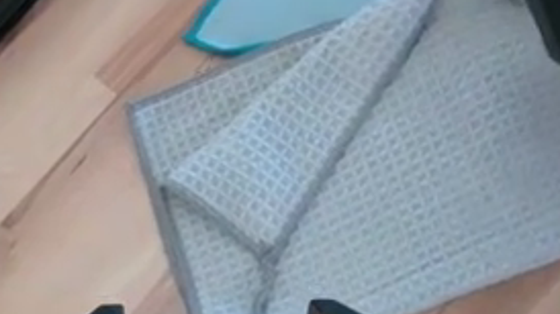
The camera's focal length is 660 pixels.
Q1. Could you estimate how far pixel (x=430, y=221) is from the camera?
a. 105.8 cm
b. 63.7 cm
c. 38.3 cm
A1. c

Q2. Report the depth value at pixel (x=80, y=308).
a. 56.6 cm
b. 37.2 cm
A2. b

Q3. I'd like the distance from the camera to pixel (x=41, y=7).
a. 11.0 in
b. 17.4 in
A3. b

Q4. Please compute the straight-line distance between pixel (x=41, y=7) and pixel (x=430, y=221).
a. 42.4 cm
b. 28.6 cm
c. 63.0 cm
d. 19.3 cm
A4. b

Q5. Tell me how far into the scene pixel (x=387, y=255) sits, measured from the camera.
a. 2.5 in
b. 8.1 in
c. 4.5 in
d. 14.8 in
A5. d

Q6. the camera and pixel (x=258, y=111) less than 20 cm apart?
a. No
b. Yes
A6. a

